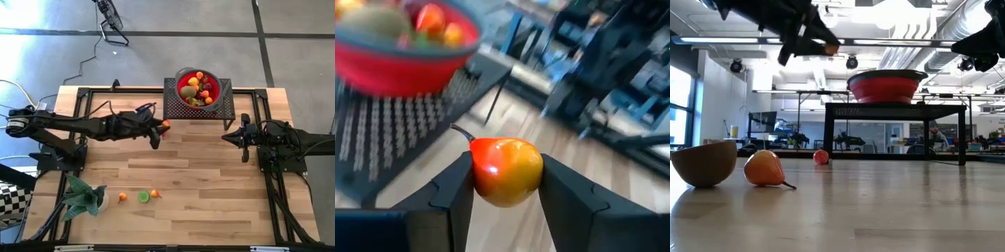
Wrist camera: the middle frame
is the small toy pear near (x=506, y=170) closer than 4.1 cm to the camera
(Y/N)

N

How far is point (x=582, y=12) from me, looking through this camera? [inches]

12.7 in

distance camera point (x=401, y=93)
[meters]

0.222 m

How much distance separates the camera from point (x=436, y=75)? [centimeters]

22.0 cm

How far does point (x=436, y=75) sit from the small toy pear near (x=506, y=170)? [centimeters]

16.7 cm

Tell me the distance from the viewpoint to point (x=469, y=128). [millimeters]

454 mm

